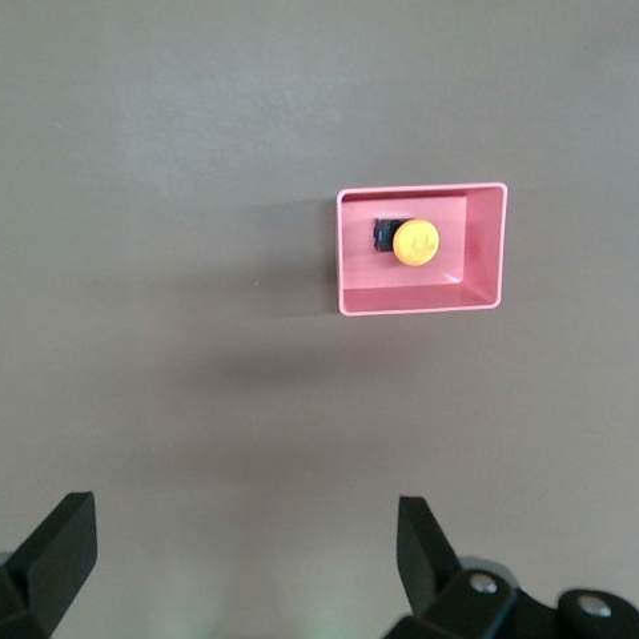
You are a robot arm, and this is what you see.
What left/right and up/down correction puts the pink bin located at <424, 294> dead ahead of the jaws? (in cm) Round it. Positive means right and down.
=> (15, -5)
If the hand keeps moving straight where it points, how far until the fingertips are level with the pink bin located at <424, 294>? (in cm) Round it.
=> 34
